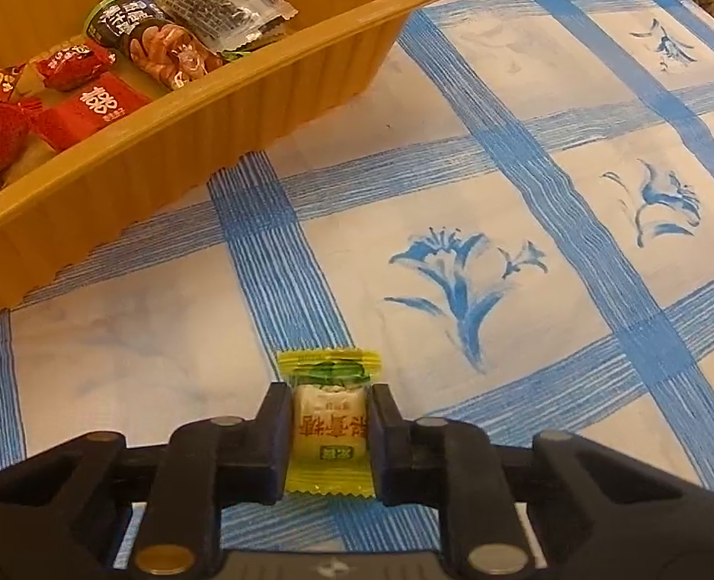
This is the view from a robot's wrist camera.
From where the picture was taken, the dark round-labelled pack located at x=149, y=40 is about 24.0 cm away.
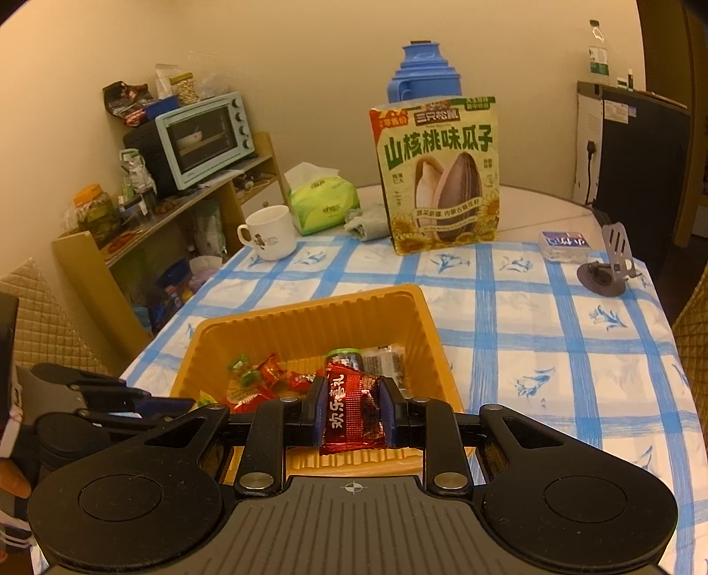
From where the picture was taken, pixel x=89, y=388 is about 18.2 cm away.
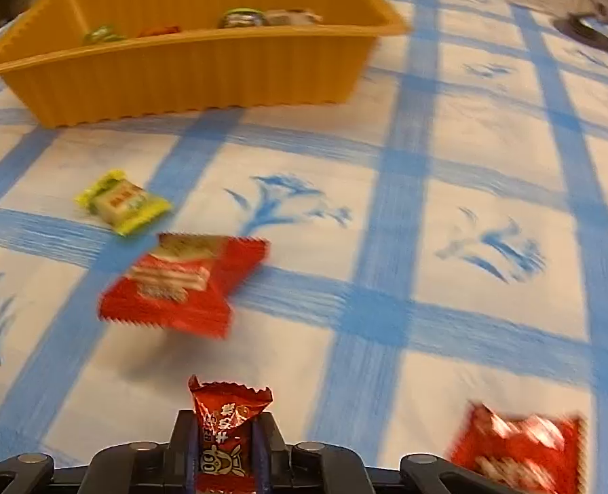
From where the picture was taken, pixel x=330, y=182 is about 27.4 cm away.
